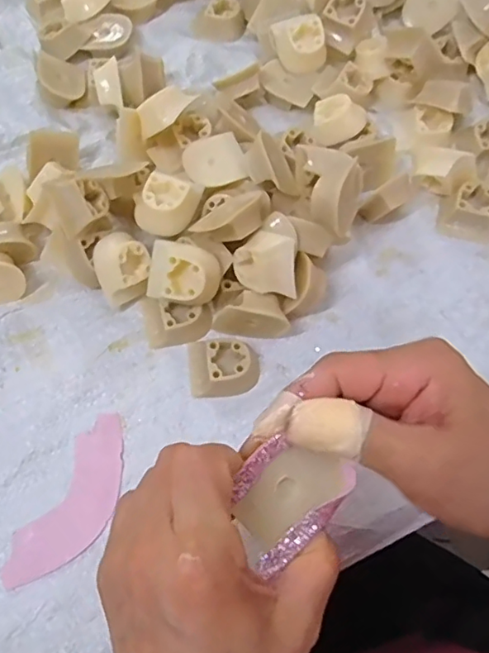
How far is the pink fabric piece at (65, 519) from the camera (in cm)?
35.1
